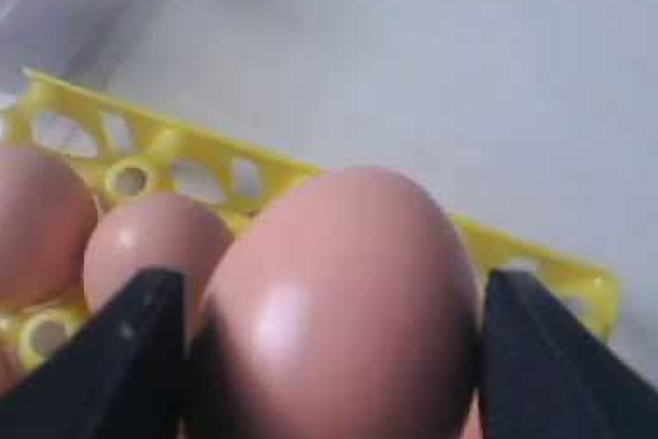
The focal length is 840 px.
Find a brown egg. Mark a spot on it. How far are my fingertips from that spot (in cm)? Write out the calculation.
Where the fingertips would meet: at (338, 329), depth ≈ 12.0 cm
Brown egg: at (338, 357), depth ≈ 10.3 cm
Ahead = object depth − fingertip depth = 10.3 − 12.0 = -1.7 cm
Right of the fingertips ≈ 0.0 cm
Down from the fingertips ≈ -0.1 cm
Distance = √(ahead² + right² + down²) = √((-1.7)² + 0.0² + (-0.1)²) = 1.7 cm
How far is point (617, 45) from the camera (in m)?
0.32
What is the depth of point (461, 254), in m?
0.12
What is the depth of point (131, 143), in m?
0.29
